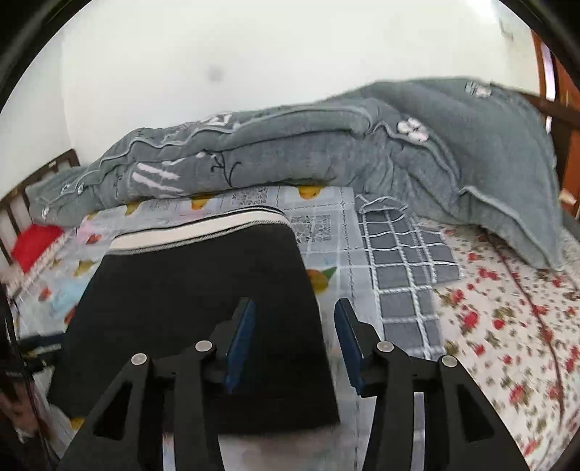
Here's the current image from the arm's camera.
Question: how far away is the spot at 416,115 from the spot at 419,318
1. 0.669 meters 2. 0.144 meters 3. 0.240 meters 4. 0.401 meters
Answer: 4

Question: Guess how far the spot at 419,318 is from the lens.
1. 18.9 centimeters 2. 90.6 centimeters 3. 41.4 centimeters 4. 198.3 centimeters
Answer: 1

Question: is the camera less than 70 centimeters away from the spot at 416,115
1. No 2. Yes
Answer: 2

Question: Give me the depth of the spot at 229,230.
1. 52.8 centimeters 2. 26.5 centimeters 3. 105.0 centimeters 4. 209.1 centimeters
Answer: 2

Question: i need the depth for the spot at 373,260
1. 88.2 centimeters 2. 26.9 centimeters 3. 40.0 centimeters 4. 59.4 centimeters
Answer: 2

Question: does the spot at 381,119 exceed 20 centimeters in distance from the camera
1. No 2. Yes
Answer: 2

